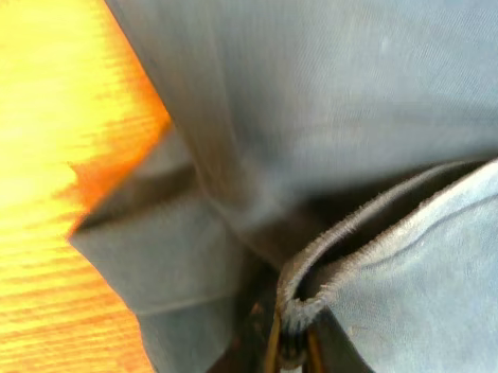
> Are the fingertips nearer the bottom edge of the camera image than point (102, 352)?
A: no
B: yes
A
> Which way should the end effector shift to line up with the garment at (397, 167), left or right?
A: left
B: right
B
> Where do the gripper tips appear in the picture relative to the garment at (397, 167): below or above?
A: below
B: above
A
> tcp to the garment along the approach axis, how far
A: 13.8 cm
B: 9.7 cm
B
